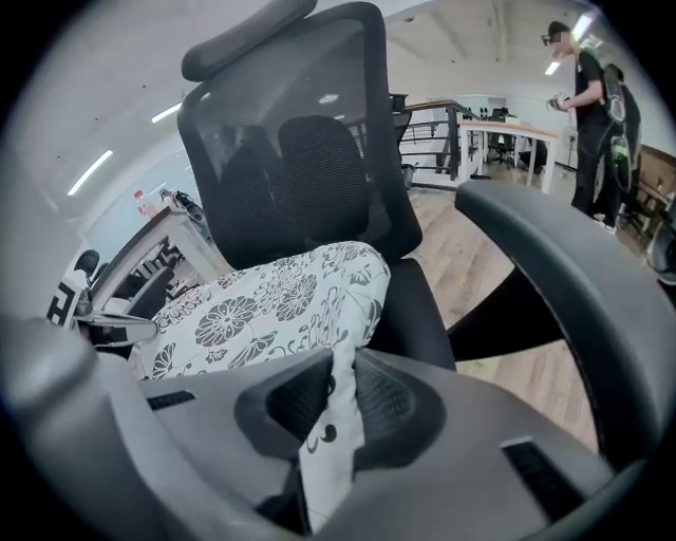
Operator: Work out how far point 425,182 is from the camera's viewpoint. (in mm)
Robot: 1575
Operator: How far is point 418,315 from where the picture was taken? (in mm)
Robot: 207
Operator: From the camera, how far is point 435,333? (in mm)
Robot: 180
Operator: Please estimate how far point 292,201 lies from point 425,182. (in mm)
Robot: 1910
